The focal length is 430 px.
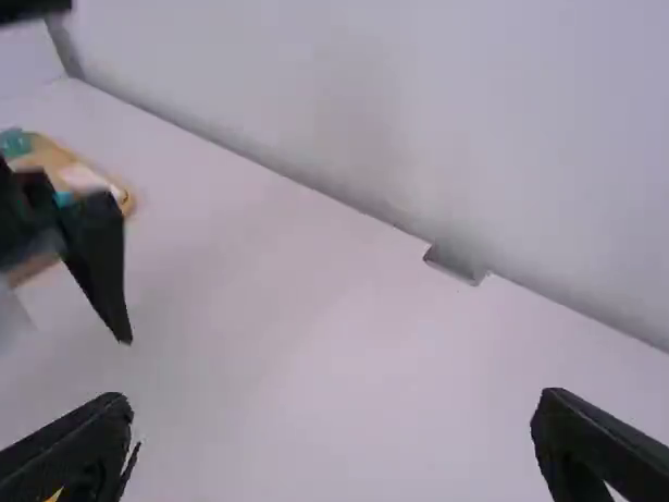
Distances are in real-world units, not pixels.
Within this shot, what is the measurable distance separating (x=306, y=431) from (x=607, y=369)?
0.905 ft

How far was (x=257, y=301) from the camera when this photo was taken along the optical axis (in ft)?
1.388

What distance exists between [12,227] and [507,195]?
1.297 feet

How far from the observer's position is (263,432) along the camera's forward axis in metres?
0.333

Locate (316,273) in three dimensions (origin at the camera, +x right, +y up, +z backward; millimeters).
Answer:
(-20, -24, -451)

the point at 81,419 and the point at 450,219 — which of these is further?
the point at 450,219

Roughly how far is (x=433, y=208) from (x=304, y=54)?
0.221 meters

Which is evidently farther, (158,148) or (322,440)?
(158,148)

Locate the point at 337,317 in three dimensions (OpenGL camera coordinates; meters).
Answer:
(0.003, -0.064, -0.413)

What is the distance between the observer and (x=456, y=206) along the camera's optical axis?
1.529 feet

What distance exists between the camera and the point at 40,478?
2.61 inches

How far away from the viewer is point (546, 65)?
1.111ft

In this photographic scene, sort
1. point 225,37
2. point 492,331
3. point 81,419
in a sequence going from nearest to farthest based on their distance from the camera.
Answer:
point 81,419 < point 492,331 < point 225,37

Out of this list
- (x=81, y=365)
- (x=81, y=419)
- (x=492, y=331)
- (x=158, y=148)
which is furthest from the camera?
(x=158, y=148)

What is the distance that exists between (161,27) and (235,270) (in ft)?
1.217

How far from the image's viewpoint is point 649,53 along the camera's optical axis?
0.977 feet

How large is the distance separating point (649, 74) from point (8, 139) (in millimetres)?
715

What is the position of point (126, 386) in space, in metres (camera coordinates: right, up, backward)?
(-0.176, -0.114, -0.356)

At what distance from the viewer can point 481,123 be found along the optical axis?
396mm

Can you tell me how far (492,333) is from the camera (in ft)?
1.329

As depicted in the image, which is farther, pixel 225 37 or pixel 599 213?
pixel 225 37

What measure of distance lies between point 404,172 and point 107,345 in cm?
34.7

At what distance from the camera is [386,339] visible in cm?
39.7
